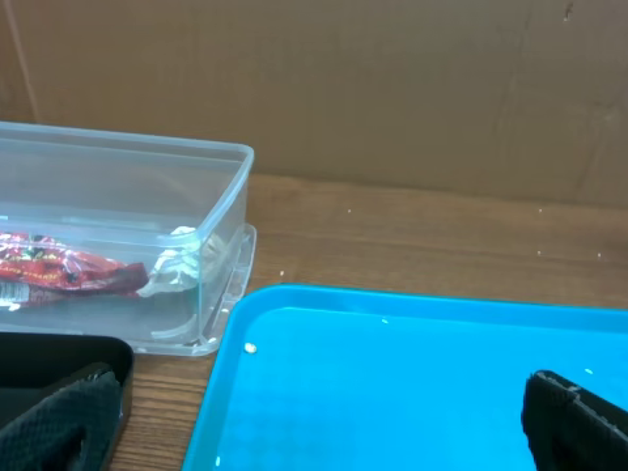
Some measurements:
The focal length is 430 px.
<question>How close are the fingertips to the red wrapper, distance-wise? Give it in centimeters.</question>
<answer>32.0 cm</answer>
